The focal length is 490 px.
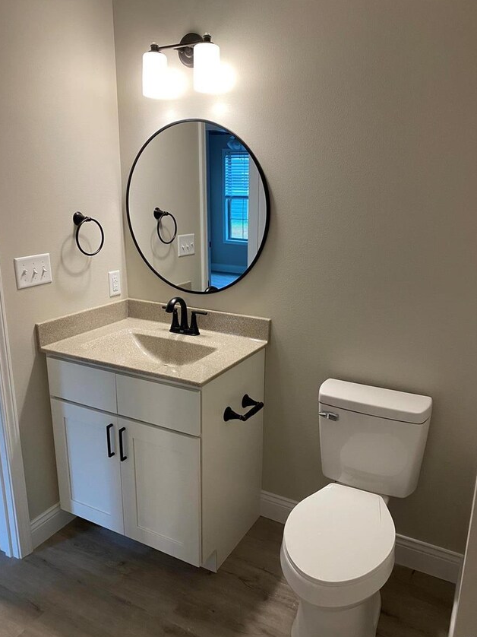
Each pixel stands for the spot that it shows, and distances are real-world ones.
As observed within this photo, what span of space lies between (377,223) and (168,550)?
1488mm

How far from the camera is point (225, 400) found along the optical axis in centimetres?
187

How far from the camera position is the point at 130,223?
2.31 m

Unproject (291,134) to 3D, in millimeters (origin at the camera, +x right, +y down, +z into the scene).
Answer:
(203, -705, 1881)

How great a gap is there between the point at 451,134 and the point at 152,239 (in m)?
1.30

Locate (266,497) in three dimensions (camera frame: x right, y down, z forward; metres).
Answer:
(0.13, 0.84, 2.30)

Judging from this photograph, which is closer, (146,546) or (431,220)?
(431,220)

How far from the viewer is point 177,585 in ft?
6.30

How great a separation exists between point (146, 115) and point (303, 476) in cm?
175

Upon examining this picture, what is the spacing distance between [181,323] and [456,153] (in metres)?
1.29

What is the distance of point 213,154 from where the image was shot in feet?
6.76

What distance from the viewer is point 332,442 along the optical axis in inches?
74.5

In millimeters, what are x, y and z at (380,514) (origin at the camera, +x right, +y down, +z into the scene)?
(486, 668, 1668)

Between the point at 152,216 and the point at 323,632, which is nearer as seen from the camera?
the point at 323,632

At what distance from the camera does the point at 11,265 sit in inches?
71.8

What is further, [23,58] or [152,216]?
[152,216]

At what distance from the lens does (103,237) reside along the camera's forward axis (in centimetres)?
223

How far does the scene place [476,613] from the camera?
125cm

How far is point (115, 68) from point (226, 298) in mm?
1131

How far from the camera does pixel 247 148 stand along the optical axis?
77.4 inches

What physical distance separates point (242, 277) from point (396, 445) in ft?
2.98
